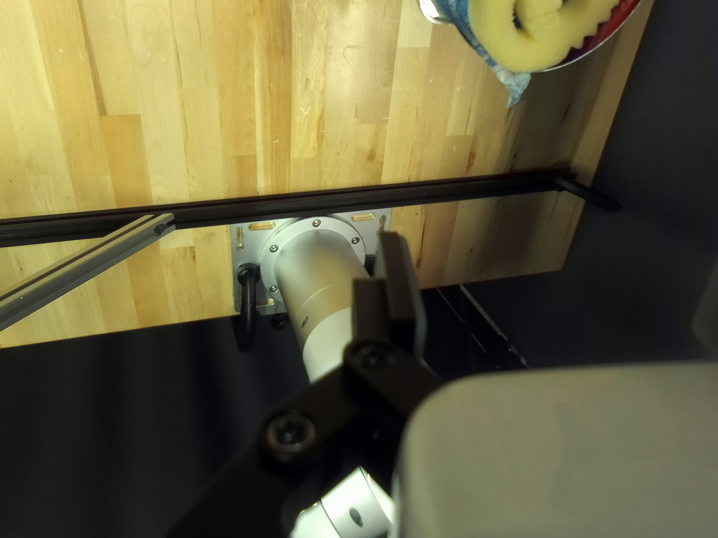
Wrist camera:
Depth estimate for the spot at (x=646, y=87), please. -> ~62.5 cm.
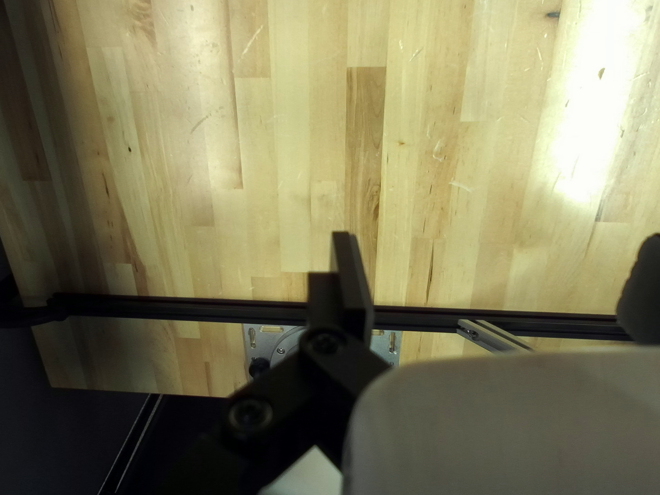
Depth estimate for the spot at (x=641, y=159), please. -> ~47.5 cm.
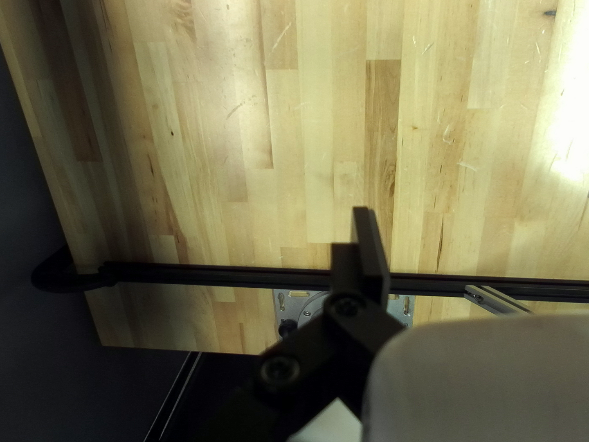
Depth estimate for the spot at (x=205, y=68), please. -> ~47.5 cm.
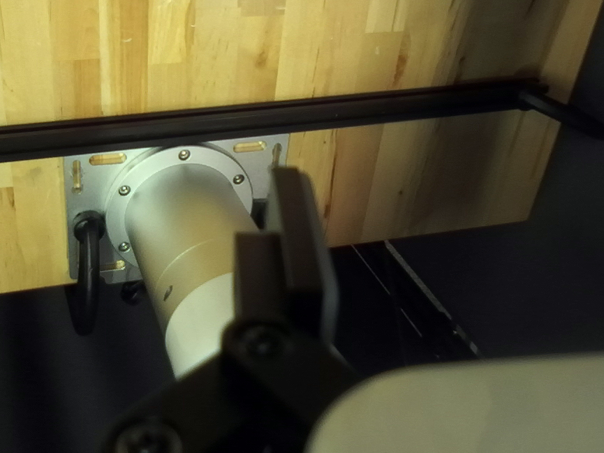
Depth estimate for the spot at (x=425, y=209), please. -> ~73.7 cm.
